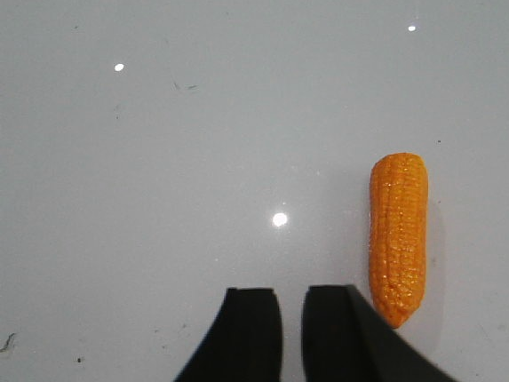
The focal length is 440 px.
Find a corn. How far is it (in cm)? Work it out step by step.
Pixel: (400, 178)
Endpoints: (397, 327), (399, 153)
Size in the image = √((399 - 397)² + (327 - 153)²) = 174 px
Real size ≈ 13.1 cm
Distance = focal length · real size / size in the image = 440 · 13.1 / 174 = 33.1 cm
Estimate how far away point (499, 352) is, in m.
0.291
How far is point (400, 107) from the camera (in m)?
0.422
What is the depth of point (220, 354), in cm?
8.7
